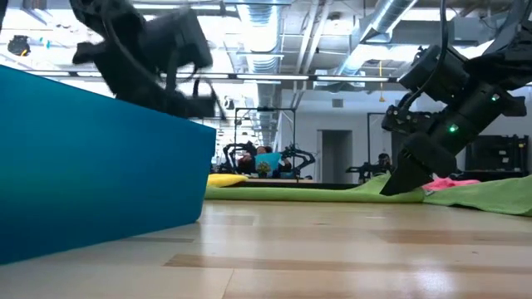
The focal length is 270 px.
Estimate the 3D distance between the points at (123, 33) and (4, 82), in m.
0.217
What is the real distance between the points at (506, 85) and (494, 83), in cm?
1.4
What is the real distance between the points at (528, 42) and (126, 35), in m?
0.514
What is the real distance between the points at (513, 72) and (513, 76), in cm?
0.6
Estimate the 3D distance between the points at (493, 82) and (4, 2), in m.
0.704
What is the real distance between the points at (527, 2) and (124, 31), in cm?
53.8
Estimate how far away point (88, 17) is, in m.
0.317
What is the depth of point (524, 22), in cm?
36.5
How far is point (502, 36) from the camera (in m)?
0.389
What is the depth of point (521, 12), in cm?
37.4
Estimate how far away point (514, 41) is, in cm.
35.2
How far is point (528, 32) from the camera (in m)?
0.357
